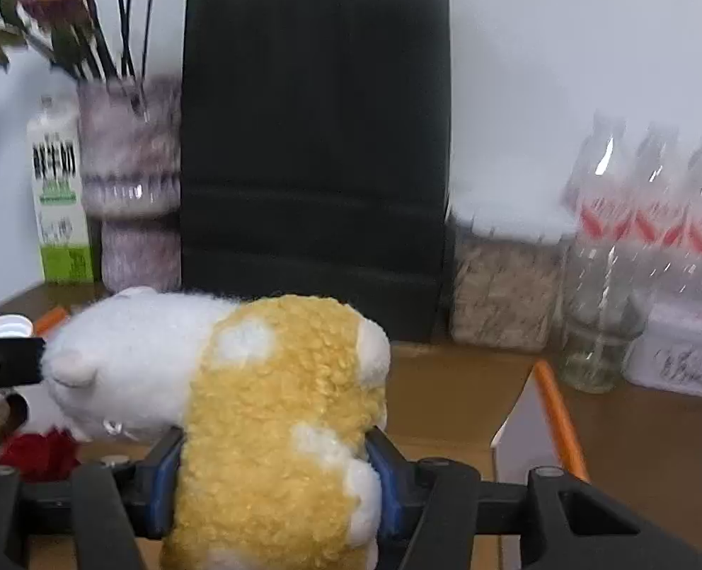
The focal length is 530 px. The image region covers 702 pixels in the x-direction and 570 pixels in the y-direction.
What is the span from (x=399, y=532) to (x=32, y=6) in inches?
19.31

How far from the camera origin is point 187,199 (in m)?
0.491

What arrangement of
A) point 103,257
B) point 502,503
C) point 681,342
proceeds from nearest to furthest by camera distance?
point 502,503
point 681,342
point 103,257

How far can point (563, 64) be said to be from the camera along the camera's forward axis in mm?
470

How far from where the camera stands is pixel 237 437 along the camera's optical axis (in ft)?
0.369

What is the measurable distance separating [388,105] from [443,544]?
1.305 feet

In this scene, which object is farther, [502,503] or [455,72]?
[455,72]

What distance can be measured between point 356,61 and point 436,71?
6.9 cm

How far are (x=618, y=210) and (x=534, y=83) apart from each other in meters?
0.150

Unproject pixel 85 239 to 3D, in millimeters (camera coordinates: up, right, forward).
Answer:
(57, -311, 565)

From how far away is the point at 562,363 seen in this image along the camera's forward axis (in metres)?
0.436

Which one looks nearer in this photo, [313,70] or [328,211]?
[313,70]

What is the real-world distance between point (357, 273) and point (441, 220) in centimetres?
9.1

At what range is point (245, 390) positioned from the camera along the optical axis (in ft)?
0.403

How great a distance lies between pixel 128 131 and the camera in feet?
1.555

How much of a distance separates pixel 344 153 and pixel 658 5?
0.376 meters

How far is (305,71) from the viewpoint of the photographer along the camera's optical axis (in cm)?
43.1

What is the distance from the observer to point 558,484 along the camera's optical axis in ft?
0.281

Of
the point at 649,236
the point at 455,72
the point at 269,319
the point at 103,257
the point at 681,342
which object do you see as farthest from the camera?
the point at 103,257

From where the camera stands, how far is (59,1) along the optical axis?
0.361 m

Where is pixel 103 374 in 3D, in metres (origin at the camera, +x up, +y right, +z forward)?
(-0.025, -0.069, 0.135)

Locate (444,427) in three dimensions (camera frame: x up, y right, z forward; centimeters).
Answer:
(-9.1, 6.2, 33.0)

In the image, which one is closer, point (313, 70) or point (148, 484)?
point (148, 484)
